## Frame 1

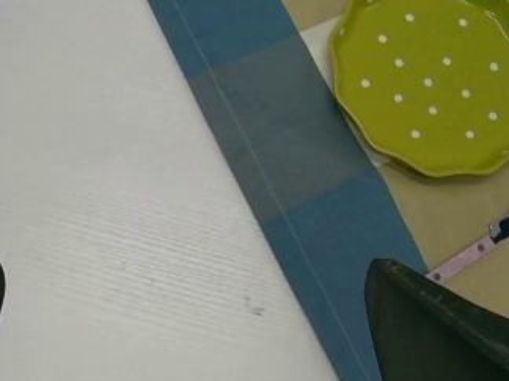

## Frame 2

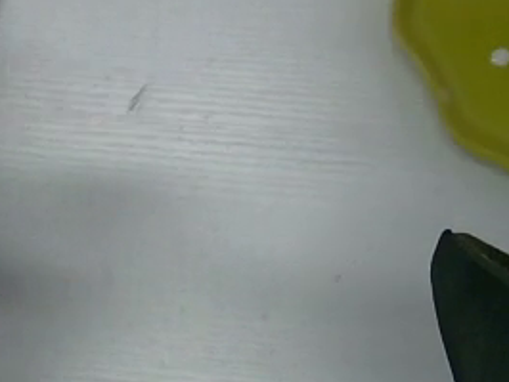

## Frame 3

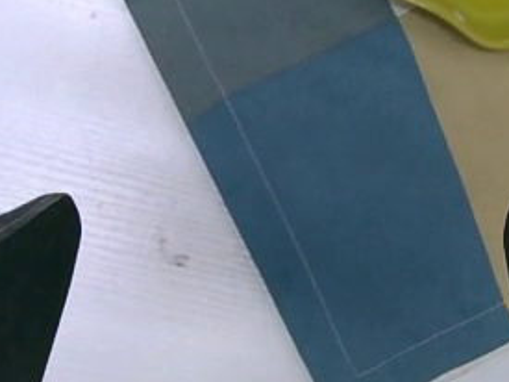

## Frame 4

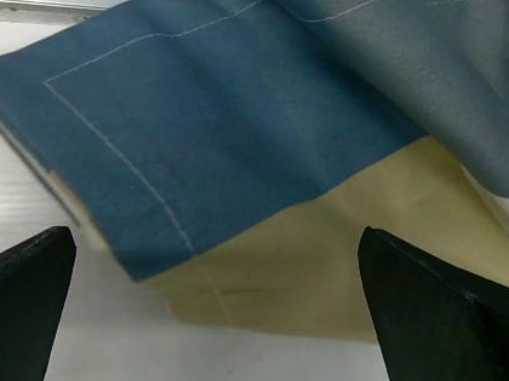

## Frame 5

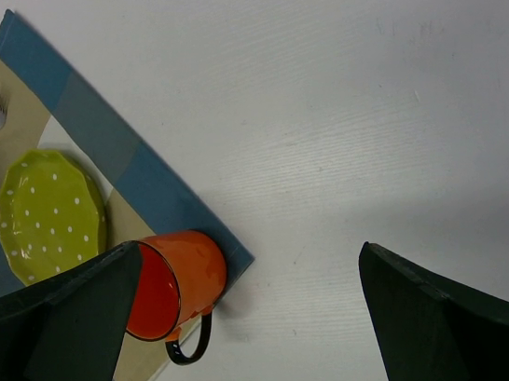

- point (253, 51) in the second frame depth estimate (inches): 13.1
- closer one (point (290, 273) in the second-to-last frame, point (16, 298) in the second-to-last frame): point (16, 298) in the second-to-last frame
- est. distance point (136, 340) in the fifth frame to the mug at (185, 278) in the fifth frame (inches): 7.1
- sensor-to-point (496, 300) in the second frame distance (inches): 4.7
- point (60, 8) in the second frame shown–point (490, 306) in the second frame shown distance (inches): 10.7
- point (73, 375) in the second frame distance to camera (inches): 13.4
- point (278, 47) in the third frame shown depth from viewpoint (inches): 12.9
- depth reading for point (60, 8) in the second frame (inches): 13.4
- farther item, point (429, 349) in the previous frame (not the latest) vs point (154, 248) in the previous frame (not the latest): point (154, 248) in the previous frame (not the latest)
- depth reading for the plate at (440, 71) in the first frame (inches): 21.4
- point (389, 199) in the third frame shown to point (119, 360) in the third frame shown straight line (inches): 5.9
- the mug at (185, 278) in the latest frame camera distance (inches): 12.0
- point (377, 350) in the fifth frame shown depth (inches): 12.5
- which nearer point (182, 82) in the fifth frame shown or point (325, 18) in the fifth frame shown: point (325, 18) in the fifth frame shown
